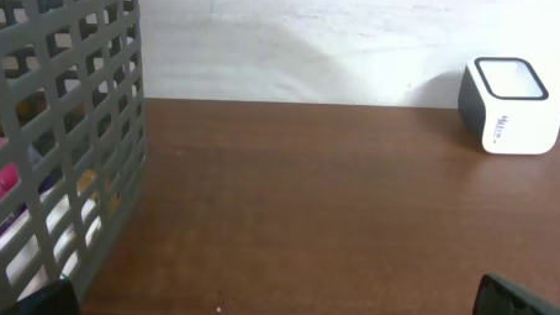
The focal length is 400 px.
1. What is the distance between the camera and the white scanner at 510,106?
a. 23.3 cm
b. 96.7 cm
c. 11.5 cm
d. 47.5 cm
d
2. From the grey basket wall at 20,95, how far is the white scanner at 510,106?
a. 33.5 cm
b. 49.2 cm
b
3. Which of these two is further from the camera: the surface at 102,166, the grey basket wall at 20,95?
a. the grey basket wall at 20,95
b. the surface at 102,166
b
